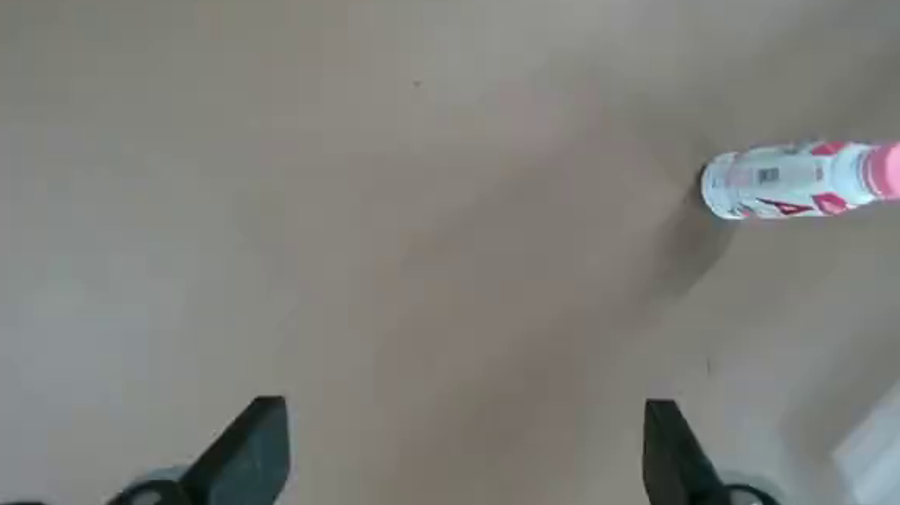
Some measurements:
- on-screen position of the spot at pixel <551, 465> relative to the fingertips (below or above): Below.
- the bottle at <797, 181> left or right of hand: Right.
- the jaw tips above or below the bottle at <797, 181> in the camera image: Below.
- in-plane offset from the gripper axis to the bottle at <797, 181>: Right: 0.243m / up: 0.033m.
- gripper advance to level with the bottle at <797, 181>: 0.347m.
